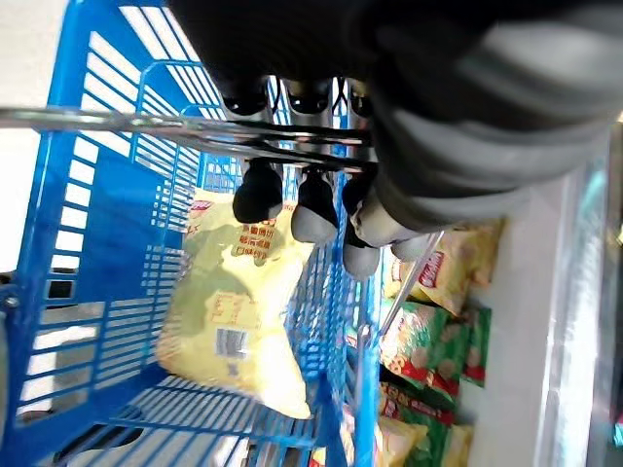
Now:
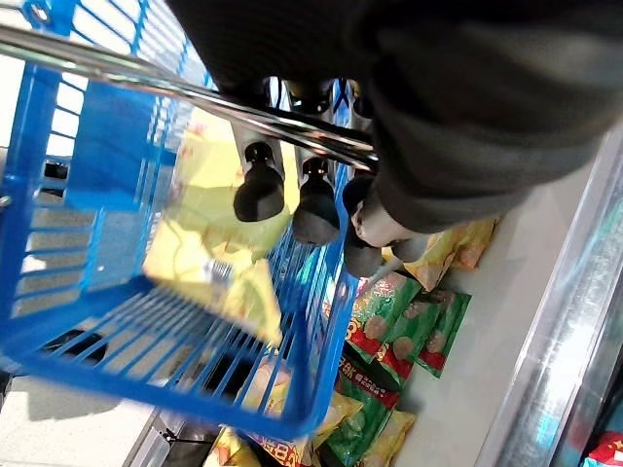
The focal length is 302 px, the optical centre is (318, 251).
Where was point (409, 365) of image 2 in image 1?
[456, 382]
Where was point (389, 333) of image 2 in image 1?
[432, 359]
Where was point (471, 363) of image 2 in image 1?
[508, 368]
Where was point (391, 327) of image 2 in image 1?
[433, 353]
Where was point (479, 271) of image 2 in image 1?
[492, 285]
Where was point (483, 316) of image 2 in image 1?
[507, 325]
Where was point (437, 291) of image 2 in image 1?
[463, 312]
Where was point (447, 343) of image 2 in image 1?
[482, 355]
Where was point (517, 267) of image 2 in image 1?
[524, 276]
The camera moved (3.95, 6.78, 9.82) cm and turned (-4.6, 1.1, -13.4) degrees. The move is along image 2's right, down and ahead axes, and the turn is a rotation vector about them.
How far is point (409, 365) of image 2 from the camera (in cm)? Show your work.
Same point in image 1: (456, 382)
Lens distortion: small
Without the rotation = (456, 382) rotated by (4.6, -1.1, 13.4) degrees = (415, 380)
Disparity in y = 380 - 365 = 15 px
Pixels from centre = 380 - 251 = 129 px
Depth = (focal length * move down - pixels from centre * move ahead) / disparity = (302 * 6.78 - 129 * 9.82) / 15 = (2047.56 - 1266.78) / 15 = 780.78 / 15 = 52.1 cm
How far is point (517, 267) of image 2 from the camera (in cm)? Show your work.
Same point in image 1: (524, 276)
Lens distortion: small
Without the rotation = (524, 276) rotated by (4.6, -1.1, 13.4) degrees = (505, 297)
Disparity in y = 297 - 267 = 30 px
Pixels from centre = 297 - 251 = 46 px
Depth = (focal length * move down - pixels from centre * move ahead) / disparity = (302 * 6.78 - 46 * 9.82) / 30 = (2047.56 - 451.72) / 30 = 1595.84 / 30 = 53.2 cm
